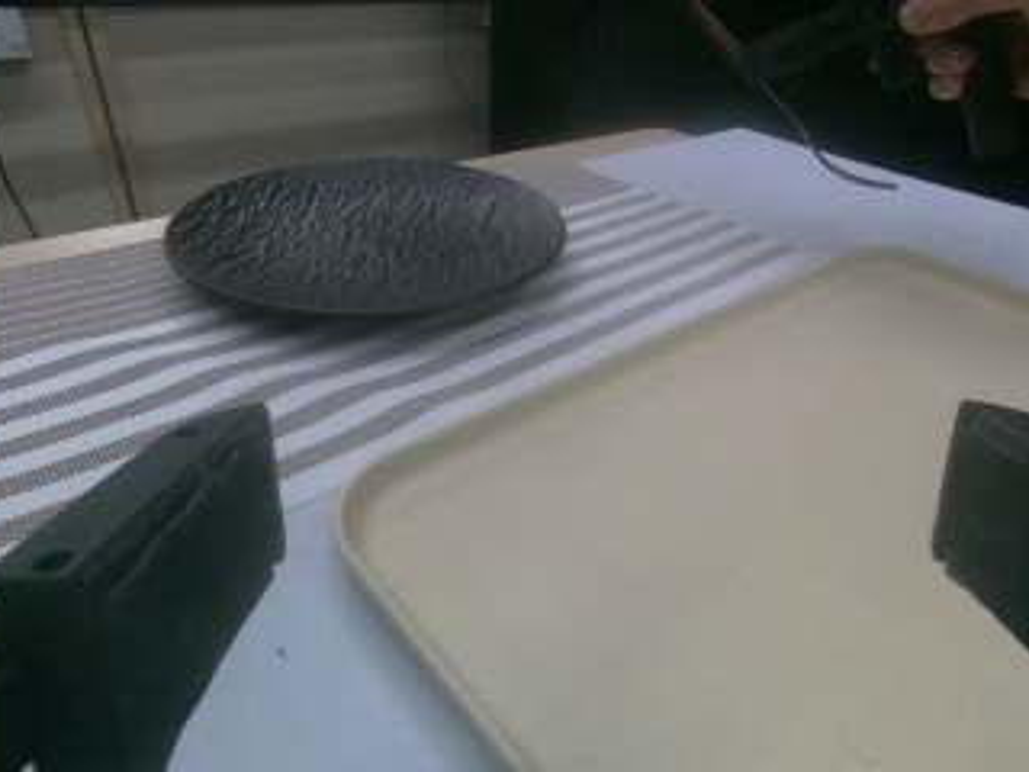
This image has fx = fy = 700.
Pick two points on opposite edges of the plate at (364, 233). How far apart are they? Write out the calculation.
Actual size ≈ 20.5 cm
Edge pixels: (165, 236), (564, 236)
Size in the image = 564 - 165 = 399 px
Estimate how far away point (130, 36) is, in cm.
126.4
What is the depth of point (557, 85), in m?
1.515
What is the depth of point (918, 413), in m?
0.295
